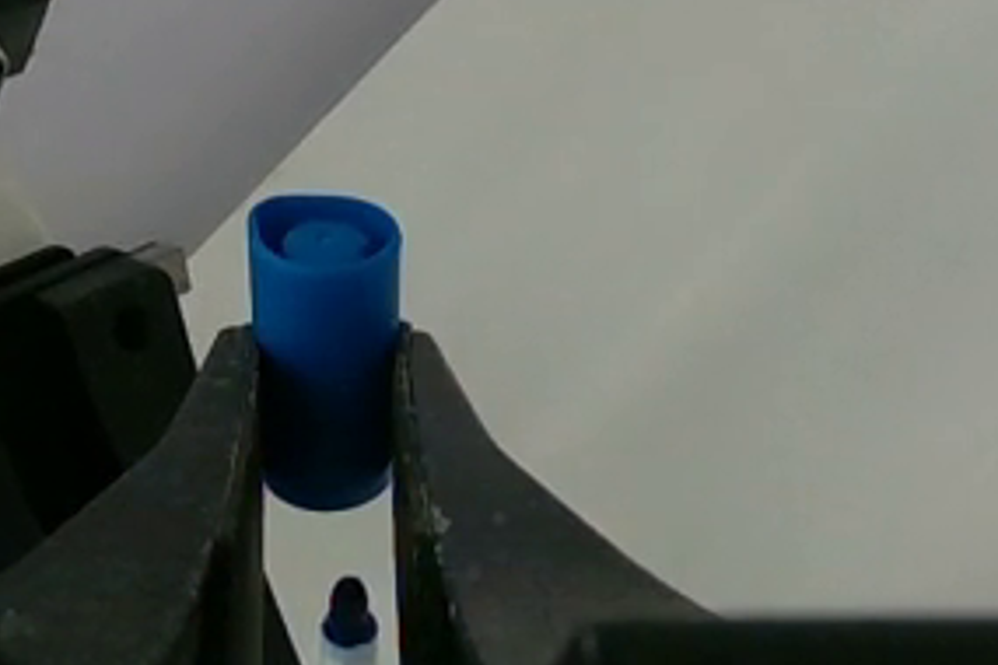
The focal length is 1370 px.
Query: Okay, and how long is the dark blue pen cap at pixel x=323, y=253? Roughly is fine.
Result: around 3 cm
